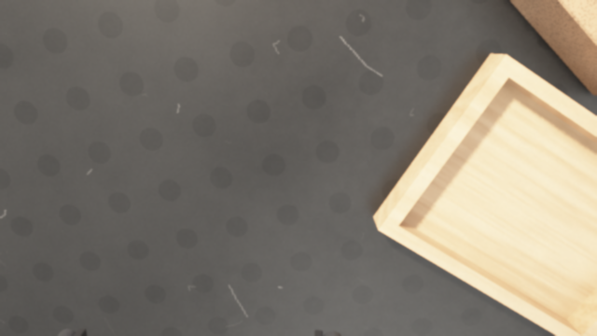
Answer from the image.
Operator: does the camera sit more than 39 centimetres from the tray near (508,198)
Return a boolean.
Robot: false
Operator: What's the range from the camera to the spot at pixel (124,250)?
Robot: 25 centimetres.
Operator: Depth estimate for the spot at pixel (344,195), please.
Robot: I'd estimate 24 centimetres.
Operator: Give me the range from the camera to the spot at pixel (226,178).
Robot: Close to 24 centimetres.
